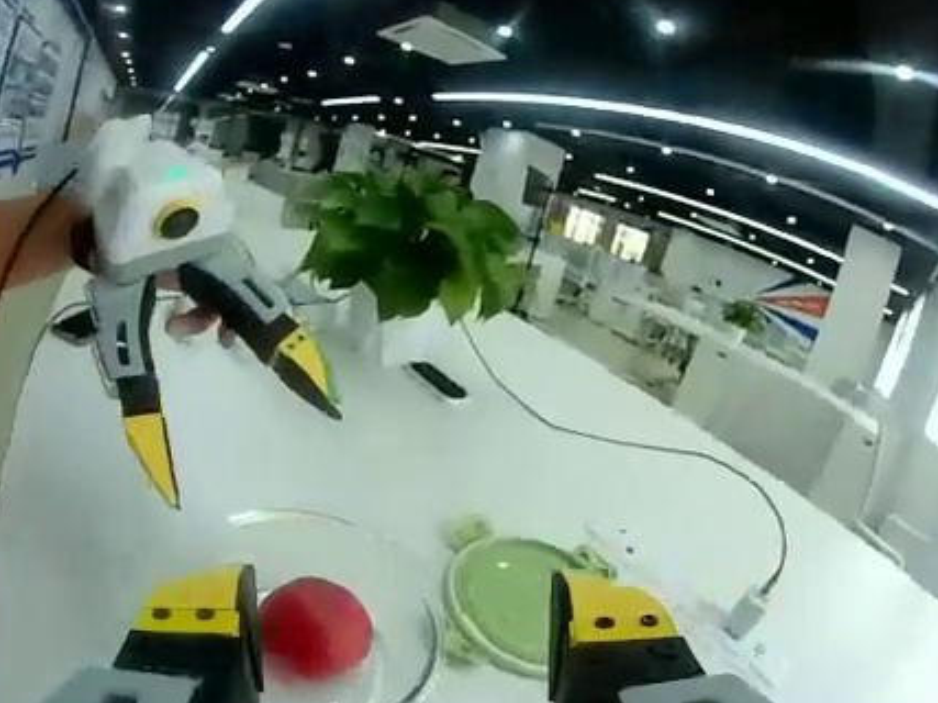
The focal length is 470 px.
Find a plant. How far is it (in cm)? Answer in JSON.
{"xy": [409, 242], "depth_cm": 61.8}
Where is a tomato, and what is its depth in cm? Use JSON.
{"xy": [317, 627], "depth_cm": 23.5}
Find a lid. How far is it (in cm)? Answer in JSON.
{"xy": [512, 605], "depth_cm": 35.2}
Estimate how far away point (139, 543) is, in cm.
29.2
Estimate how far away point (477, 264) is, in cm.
61.8
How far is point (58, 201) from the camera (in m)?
0.206
